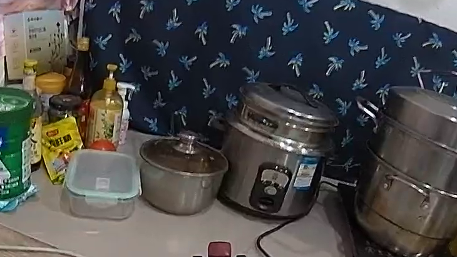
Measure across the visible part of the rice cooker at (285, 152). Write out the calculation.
Actual size: about 22.2 cm
Endpoints: (225, 140), (325, 160)
Size in pixels = sqrt((325 - 225)^2 + (160 - 140)^2) = 102 px
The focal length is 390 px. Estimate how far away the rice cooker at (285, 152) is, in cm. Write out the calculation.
Distance = focal length * actual size / size in pixels = 390 * 22.2 / 102 = 84.9 cm
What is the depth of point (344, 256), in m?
0.790
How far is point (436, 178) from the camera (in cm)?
65.4
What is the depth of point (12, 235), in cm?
57.0
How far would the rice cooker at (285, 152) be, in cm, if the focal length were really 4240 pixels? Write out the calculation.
Distance = focal length * actual size / size in pixels = 4240 * 22.2 / 102 = 922.8 cm
